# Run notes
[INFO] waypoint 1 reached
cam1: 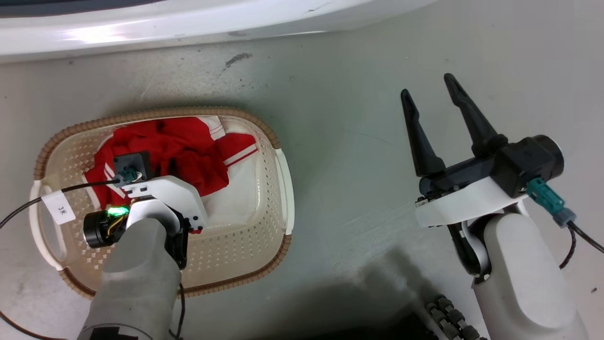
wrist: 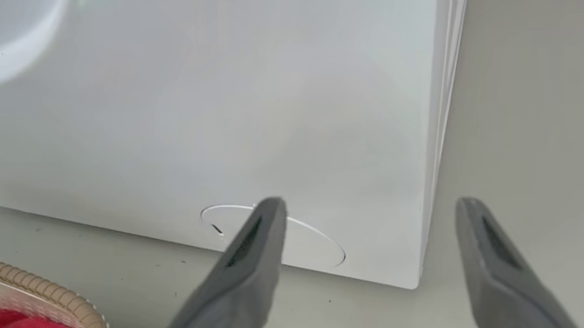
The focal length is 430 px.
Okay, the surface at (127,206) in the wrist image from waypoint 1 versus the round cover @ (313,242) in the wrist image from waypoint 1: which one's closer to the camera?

The round cover @ (313,242) in the wrist image from waypoint 1

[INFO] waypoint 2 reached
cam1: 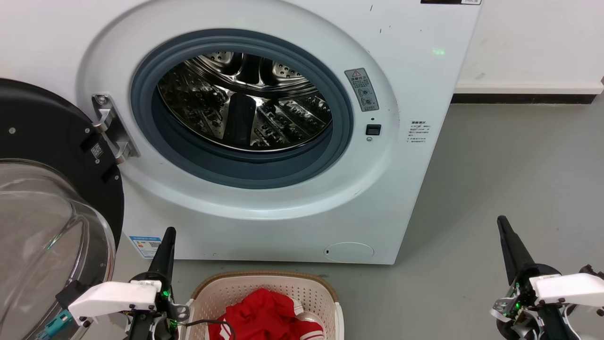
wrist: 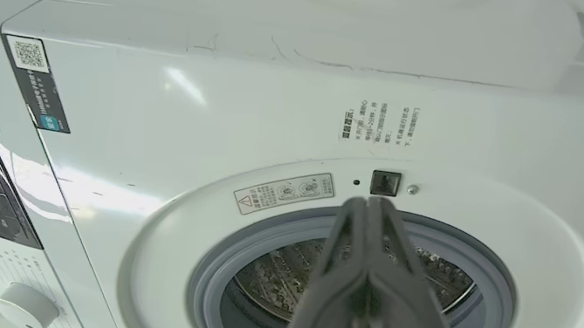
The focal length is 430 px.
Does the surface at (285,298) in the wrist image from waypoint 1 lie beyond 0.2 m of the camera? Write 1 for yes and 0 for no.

1

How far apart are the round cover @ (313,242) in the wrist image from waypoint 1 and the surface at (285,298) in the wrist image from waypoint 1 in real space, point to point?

Around 0.110 m

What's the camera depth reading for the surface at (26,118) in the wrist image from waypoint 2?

Around 0.315 m

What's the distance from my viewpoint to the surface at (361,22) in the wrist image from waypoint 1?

Around 0.147 m

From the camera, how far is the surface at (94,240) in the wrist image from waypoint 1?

Around 0.492 m

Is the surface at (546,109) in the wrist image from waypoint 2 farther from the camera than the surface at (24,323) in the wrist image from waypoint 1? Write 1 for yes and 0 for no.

0

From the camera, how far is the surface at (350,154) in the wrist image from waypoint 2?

Around 0.294 m

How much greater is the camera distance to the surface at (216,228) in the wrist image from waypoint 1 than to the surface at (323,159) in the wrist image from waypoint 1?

Around 0.142 m

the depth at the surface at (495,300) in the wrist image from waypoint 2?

Around 0.402 m

